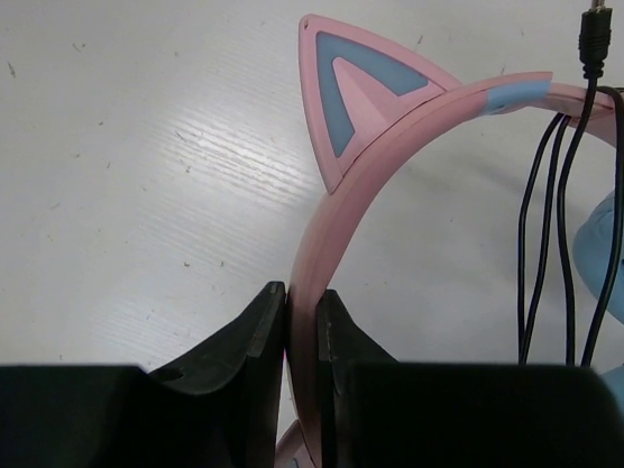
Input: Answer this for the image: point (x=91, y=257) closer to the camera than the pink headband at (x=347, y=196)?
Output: nope
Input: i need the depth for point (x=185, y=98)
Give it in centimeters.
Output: 31.5 cm
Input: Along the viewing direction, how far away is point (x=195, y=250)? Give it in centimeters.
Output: 32.2 cm
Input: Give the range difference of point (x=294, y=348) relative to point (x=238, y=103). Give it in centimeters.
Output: -18.6 cm
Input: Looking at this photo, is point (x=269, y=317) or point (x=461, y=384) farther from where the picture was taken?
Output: point (x=269, y=317)
